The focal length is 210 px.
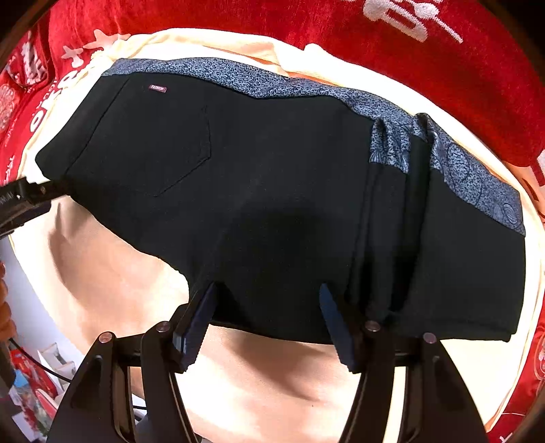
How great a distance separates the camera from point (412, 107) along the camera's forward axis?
0.523 ft

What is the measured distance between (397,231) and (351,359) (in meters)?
0.083

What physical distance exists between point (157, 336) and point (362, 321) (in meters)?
0.082

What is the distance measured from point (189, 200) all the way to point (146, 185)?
4.8cm

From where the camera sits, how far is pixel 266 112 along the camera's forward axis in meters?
0.154

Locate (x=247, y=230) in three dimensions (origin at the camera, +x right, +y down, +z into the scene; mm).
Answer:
(-13, -1, 135)

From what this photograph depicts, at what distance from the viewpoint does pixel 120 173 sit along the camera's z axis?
0.519 ft

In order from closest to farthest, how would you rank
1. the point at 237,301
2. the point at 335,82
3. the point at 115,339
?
the point at 115,339, the point at 237,301, the point at 335,82

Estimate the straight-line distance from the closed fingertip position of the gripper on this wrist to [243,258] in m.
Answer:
0.025

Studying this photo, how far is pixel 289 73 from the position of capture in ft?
0.629

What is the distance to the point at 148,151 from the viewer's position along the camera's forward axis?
158 mm

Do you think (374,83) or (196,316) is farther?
(374,83)

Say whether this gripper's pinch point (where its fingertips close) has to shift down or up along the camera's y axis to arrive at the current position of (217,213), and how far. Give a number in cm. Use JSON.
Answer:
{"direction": "up", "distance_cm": 4.9}

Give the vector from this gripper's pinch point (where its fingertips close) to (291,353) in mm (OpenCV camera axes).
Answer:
(17, 53, 5)

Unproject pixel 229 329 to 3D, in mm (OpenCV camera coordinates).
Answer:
(-27, 70, 139)

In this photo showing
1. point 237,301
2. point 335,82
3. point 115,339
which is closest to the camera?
point 115,339

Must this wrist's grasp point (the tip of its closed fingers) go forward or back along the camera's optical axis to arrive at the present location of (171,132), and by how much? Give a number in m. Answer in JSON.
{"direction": "forward", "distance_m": 0.029}

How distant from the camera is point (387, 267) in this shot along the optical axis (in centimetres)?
10.9

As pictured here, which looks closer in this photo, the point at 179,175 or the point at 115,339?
the point at 115,339

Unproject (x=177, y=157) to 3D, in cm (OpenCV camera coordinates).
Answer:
(-7.5, -6.3, 15.7)

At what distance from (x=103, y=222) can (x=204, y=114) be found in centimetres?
14.3

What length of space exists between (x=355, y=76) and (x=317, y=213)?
0.589 ft

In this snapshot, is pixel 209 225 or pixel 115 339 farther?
pixel 209 225

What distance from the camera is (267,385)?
0.431 ft

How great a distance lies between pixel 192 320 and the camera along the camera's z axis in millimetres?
78

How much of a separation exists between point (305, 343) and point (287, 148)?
5.50 inches

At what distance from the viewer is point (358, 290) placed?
0.114 m
